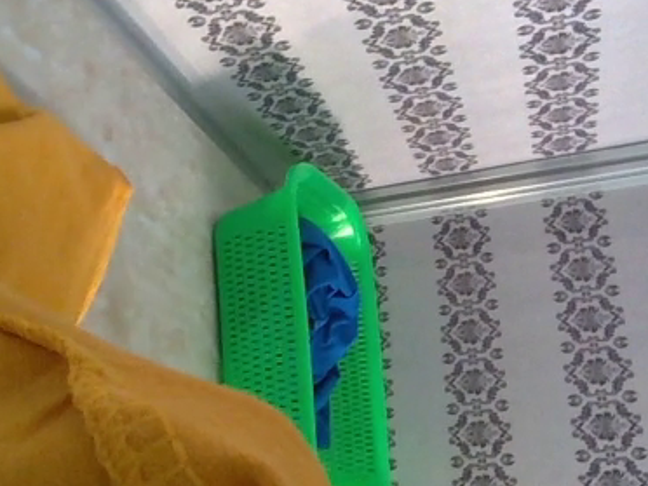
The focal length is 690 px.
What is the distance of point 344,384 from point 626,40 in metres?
0.461

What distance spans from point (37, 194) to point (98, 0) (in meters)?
0.243

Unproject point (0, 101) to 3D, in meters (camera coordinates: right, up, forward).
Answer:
(-0.169, 0.074, 0.356)

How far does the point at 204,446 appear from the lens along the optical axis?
7.0cm

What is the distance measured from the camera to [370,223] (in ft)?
2.979

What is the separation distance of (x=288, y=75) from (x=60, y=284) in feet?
1.256

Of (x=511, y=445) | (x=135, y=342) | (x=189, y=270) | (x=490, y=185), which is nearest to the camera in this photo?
(x=135, y=342)

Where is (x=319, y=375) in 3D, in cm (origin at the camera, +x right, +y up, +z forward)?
(-0.5, -13.8, 70.8)

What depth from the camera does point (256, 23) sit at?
0.606 metres

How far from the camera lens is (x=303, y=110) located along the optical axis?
28.76 inches

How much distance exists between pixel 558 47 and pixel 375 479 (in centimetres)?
49.2

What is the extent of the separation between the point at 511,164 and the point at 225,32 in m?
0.397

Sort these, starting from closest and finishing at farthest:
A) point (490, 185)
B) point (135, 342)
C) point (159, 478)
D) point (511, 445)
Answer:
point (159, 478) → point (135, 342) → point (511, 445) → point (490, 185)

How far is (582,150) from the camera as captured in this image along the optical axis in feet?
2.670

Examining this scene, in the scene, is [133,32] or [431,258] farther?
[431,258]

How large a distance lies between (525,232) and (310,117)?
30.0 centimetres

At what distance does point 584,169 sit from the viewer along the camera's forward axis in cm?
82.1

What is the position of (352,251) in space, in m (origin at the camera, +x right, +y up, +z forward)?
(0.034, -0.011, 0.819)

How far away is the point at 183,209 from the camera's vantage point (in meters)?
0.611

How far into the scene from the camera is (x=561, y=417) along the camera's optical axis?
0.748 m

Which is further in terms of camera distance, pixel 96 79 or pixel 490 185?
pixel 490 185

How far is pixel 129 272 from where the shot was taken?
51.7 centimetres

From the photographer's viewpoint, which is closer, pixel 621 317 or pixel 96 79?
pixel 96 79
